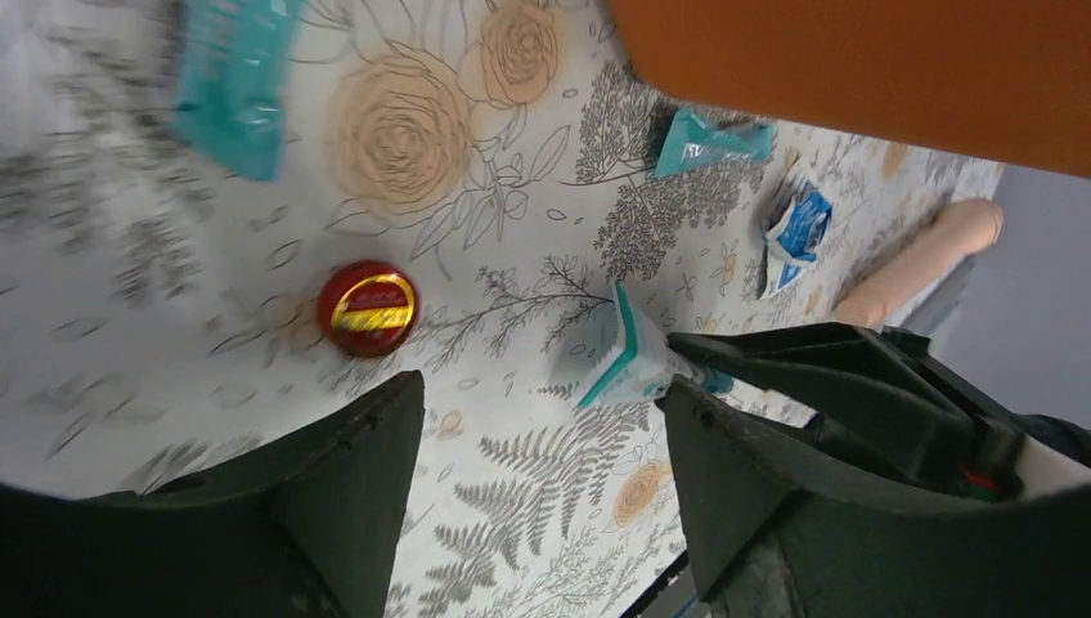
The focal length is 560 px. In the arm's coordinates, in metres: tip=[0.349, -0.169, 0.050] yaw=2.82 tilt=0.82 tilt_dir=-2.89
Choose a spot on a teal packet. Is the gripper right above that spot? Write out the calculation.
Teal packet: at (229, 112)
Going straight down, the gripper lands at: (462, 335)
Offset right in the picture ≈ -0.053 m
Offset up in the picture ≈ 0.071 m
Picture right, in the arm's axes = (cos(yaw), sin(yaw)) = (cos(2.82), sin(2.82)) = (-0.949, 0.316)
Picture up, in the arm's axes = (-sin(yaw), cos(yaw)) = (-0.316, -0.949)
Move = offset right · picture right + offset up · picture up = -0.053 · (-0.949, 0.316) + 0.071 · (-0.316, -0.949) = (0.028, -0.084) m
Target = tip + move = (0.349, -0.169) + (0.028, -0.084) = (0.377, -0.253) m
Length of the move = √(0.028² + (-0.084)²) = 0.089 m
Lined up (within 0.02 m)? 0.089 ≥ 0.02, so no
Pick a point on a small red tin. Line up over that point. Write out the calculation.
Small red tin: at (369, 299)
Going straight down, the gripper lands at: (462, 335)
Offset right in the picture ≈ -0.031 m
Offset up in the picture ≈ 0.024 m
Picture right, in the arm's axes = (cos(yaw), sin(yaw)) = (cos(2.82), sin(2.82)) = (-0.949, 0.316)
Picture up, in the arm's axes = (-sin(yaw), cos(yaw)) = (-0.316, -0.949)
Move = offset right · picture right + offset up · picture up = -0.031 · (-0.949, 0.316) + 0.024 · (-0.316, -0.949) = (0.022, -0.033) m
Target = tip + move = (0.349, -0.169) + (0.022, -0.033) = (0.371, -0.202) m
Length of the move = √(0.022² + (-0.033)²) = 0.040 m
Already lined up (within 0.02 m)? 0.040 ≥ 0.02, so no
